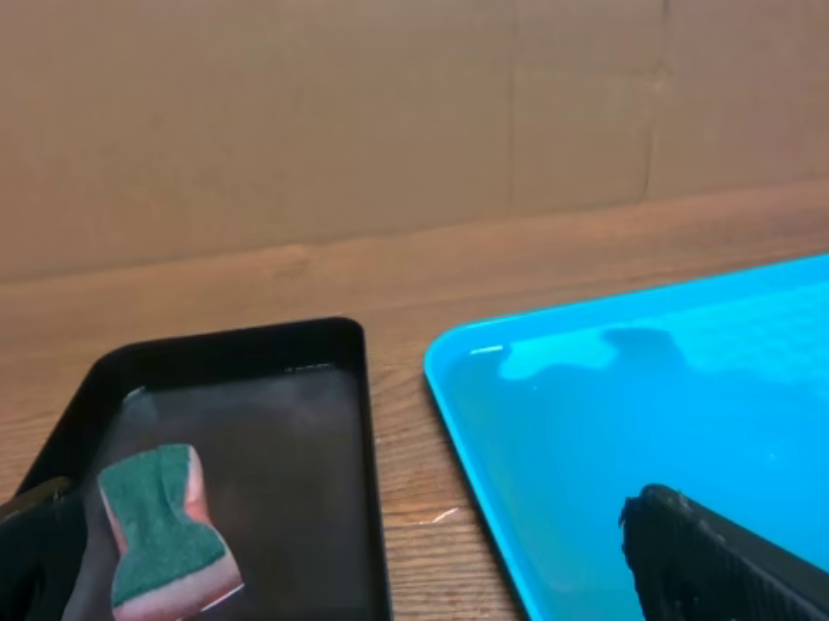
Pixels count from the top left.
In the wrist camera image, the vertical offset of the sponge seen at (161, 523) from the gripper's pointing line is 0.140 m down.
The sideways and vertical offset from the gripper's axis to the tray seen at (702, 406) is 0.203 m right and 0.122 m down.
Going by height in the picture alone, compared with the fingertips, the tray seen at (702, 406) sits higher.
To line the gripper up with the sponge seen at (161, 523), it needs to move 0.095 m left.
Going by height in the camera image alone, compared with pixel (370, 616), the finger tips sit higher.
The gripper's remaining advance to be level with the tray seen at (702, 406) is 0.199 m.
